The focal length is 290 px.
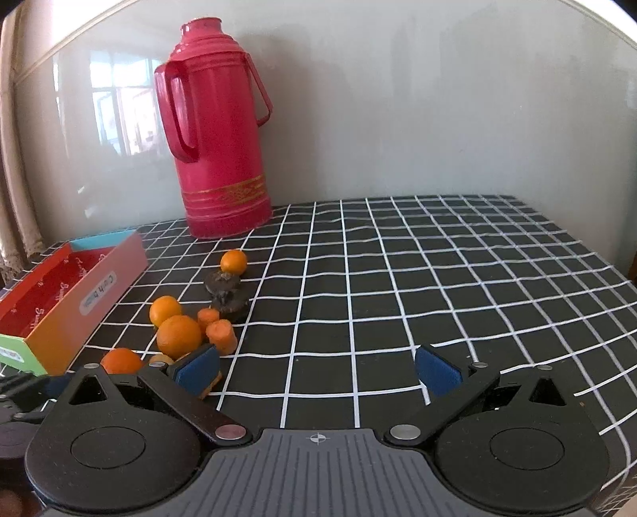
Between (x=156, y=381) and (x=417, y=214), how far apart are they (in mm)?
459

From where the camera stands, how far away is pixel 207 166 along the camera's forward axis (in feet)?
1.313

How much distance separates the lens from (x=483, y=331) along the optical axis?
0.224 metres

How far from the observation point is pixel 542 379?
0.066 m

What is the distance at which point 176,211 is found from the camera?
0.595m

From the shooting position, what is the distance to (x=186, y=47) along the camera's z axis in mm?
315

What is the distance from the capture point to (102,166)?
0.539 meters

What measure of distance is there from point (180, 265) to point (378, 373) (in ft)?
1.006

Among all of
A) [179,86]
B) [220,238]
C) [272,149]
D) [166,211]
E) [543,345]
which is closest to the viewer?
[543,345]

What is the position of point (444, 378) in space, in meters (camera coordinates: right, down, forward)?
(0.047, 0.038, 0.097)

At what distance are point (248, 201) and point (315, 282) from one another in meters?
0.211

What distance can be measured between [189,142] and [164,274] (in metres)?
0.188

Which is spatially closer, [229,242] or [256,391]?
[256,391]

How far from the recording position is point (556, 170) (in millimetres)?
495

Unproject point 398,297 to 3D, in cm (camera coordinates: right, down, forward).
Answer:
(8.0, 2.2, 28.0)

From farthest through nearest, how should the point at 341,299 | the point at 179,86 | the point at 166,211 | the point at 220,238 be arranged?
the point at 166,211
the point at 220,238
the point at 179,86
the point at 341,299

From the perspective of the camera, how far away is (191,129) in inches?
14.11

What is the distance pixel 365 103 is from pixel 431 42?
195mm

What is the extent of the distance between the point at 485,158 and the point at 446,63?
209 mm

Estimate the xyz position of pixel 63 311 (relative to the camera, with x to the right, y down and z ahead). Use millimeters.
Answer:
(-258, 38, 221)

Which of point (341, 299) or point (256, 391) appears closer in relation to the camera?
point (256, 391)

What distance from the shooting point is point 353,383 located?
199 millimetres
